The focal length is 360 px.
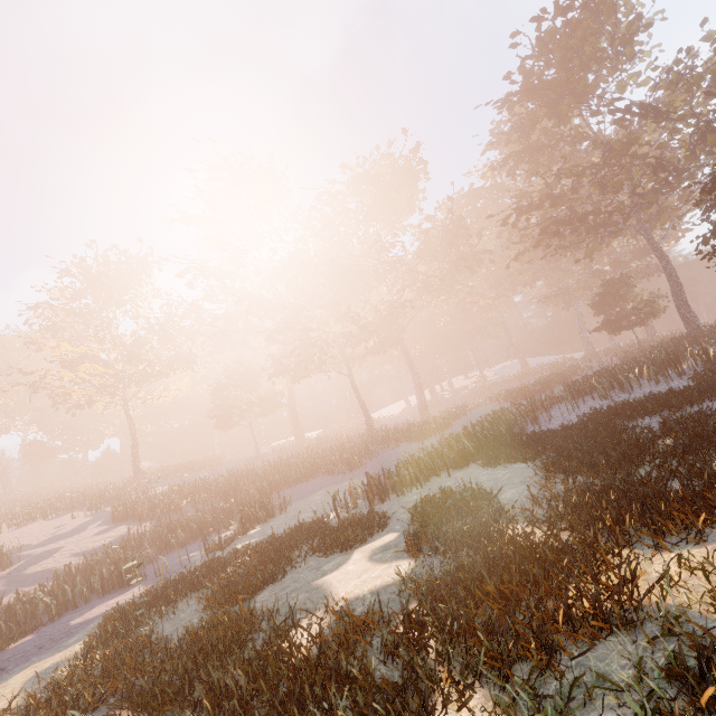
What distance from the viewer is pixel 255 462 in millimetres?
42406

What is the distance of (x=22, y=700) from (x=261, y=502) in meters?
12.3

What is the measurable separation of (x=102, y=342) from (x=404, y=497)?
122 feet

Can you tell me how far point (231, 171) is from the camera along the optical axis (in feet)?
153

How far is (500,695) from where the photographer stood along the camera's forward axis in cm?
346

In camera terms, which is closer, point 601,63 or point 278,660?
point 278,660

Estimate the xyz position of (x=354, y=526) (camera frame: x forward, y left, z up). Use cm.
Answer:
(1088, 12, -512)

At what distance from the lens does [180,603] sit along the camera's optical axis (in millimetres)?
10422

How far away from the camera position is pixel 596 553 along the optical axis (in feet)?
18.2

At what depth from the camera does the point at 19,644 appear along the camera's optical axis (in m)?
12.5

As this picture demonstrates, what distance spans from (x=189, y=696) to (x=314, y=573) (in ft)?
12.4

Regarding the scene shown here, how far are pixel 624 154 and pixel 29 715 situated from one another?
1417 inches

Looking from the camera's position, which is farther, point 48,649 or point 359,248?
point 359,248

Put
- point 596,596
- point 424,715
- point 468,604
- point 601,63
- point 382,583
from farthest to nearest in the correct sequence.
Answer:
point 601,63 → point 382,583 → point 468,604 → point 596,596 → point 424,715

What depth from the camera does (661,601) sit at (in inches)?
156

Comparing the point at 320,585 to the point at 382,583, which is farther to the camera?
the point at 320,585

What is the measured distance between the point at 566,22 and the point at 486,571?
117 ft

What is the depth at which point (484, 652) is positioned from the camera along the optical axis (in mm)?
4297

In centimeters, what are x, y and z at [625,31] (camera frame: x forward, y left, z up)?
(2478, -1855, 2257)

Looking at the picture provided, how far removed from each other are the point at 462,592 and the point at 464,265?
39.8 meters

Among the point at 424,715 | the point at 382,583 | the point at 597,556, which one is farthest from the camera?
the point at 382,583

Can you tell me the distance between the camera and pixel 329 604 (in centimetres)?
711

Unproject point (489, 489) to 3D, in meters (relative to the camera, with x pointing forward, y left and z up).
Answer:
(10.32, -3.79, -3.79)
